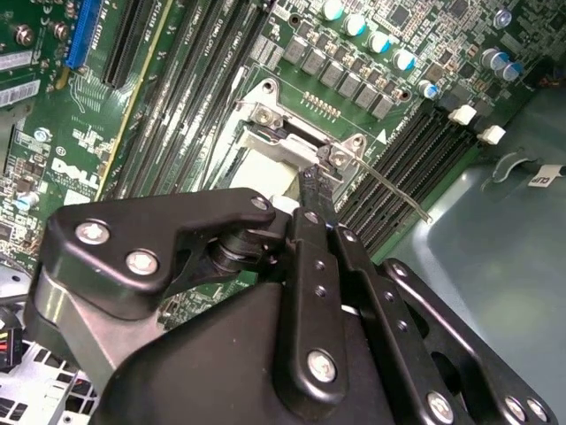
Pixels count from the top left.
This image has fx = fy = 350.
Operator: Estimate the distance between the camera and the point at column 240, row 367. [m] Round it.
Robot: 0.06 m
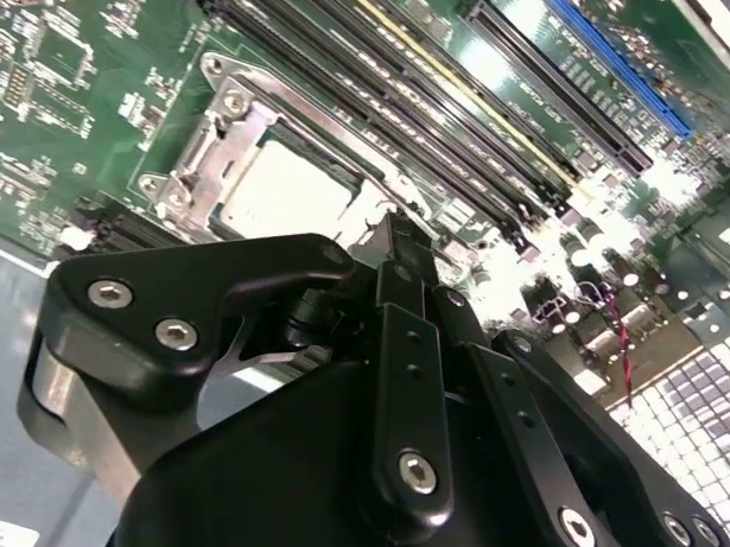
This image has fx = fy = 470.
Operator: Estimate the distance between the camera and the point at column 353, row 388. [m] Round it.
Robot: 0.08 m
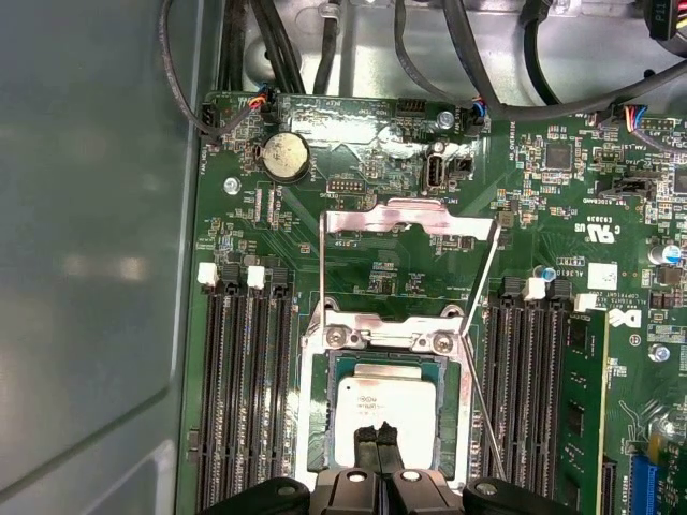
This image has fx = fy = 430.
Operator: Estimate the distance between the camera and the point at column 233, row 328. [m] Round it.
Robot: 0.19 m
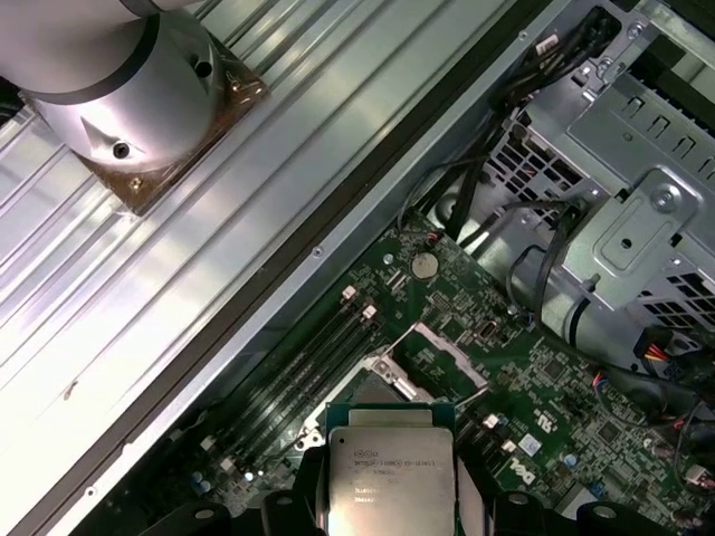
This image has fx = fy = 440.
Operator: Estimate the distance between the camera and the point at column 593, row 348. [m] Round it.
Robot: 0.34 m
